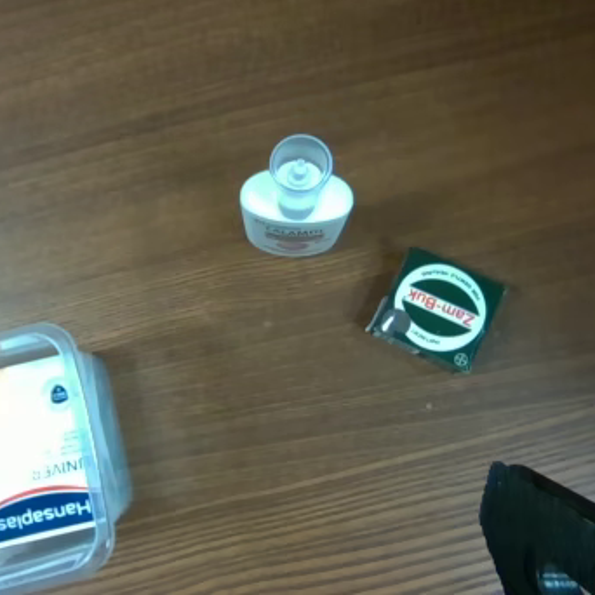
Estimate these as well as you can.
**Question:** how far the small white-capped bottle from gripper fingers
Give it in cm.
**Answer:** approx. 21.1 cm

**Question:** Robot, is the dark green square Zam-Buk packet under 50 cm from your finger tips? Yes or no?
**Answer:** yes

